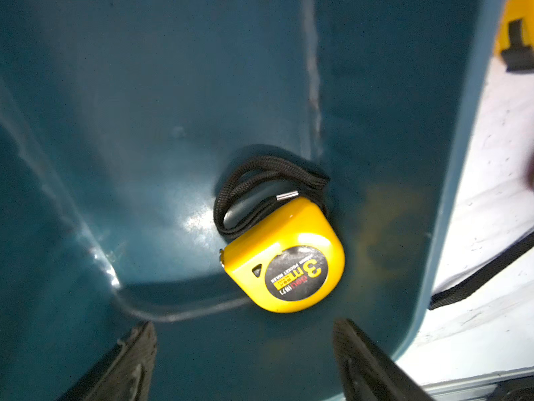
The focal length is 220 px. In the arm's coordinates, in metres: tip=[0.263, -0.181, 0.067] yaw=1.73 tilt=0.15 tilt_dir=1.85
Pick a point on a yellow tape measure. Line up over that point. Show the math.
Yellow tape measure: pixel (284, 257)
Going straight down, the gripper lands at: (227, 276)
Offset right in the image ~ 0.031 m
Offset up in the image ~ 0.010 m
Image right, in the arm's axes = (cos(yaw), sin(yaw)) = (cos(1.73), sin(1.73)) = (-0.159, 0.987)
Image up, in the arm's axes = (-sin(yaw), cos(yaw)) = (-0.987, -0.159)
Move = offset right * image right + offset up * image up = 0.031 * (-0.159, 0.987) + 0.010 * (-0.987, -0.159) = (-0.015, 0.029) m
Goal = tip + move = (0.263, -0.181) + (-0.015, 0.029) = (0.248, -0.152) m
Length of the move = sqrt((-0.015)**2 + 0.029**2) = 0.033 m
Lined up before moving (within 0.02 m)? 0.033 >= 0.02, so no
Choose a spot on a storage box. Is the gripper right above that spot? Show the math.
Storage box: pixel (79, 139)
Going straight down, the gripper lands at: (227, 276)
Offset right in the image ~ -0.065 m
Offset up in the image ~ 0.066 m
Image right, in the arm's axes = (cos(yaw), sin(yaw)) = (cos(1.73), sin(1.73)) = (-0.159, 0.987)
Image up, in the arm's axes = (-sin(yaw), cos(yaw)) = (-0.987, -0.159)
Move = offset right * image right + offset up * image up = -0.065 * (-0.159, 0.987) + 0.066 * (-0.987, -0.159) = (-0.055, -0.075) m
Goal = tip + move = (0.263, -0.181) + (-0.055, -0.075) = (0.208, -0.256) m
Length of the move = sqrt((-0.055)**2 + (-0.075)**2) = 0.093 m
Lined up (within 0.02 m)? 0.093 >= 0.02, so no
